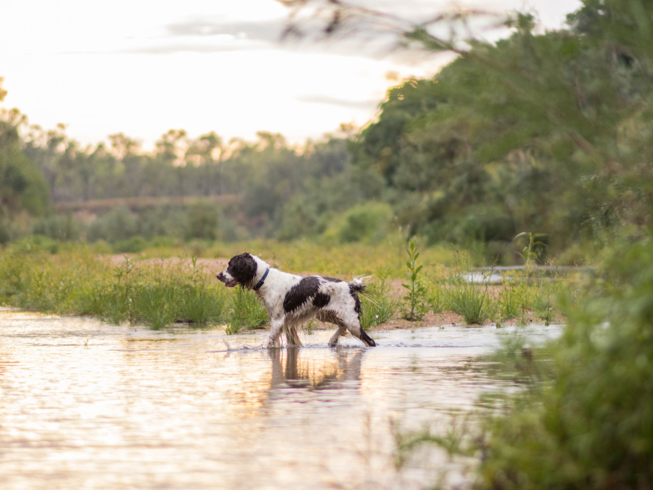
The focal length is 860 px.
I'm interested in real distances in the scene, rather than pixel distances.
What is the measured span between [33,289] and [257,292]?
10.1 meters

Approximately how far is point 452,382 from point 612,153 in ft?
15.6

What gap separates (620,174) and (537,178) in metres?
33.3

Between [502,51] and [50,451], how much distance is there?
4007mm

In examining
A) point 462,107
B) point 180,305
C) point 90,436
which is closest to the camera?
point 462,107

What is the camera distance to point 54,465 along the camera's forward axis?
5.54m

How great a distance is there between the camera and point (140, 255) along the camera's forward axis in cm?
2428

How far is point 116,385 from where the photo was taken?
28.7 feet

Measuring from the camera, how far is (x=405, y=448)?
206 inches

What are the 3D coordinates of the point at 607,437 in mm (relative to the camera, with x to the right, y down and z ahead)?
(1282, 876, 3914)

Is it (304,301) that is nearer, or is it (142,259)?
(304,301)

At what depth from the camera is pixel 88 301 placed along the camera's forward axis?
18060 mm

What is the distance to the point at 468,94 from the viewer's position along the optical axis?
495 cm

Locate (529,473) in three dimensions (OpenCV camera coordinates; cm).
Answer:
(94, 105, 397)

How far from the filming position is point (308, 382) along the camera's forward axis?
9076 millimetres

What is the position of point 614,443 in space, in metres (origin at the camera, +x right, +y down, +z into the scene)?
(1.32, 0.91, 3.93)

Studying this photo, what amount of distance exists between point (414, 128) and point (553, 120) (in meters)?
0.83

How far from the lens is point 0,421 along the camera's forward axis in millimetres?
6946

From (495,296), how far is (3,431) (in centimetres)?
1348

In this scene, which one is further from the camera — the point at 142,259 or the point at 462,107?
the point at 142,259

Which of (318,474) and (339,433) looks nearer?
(318,474)

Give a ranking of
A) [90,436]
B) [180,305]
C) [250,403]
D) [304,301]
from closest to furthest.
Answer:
1. [90,436]
2. [250,403]
3. [304,301]
4. [180,305]

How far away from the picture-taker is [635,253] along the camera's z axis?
13.2ft
